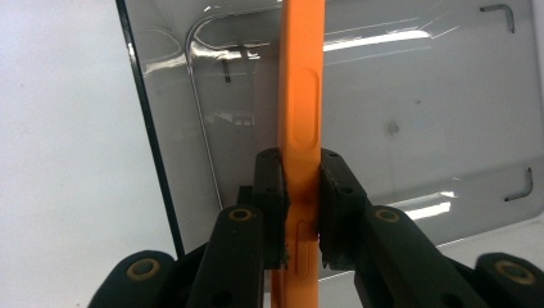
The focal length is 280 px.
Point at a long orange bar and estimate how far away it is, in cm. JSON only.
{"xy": [303, 16], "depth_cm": 8.5}
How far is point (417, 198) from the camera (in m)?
0.180
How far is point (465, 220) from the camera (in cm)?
18.7
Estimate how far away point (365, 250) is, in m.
0.072
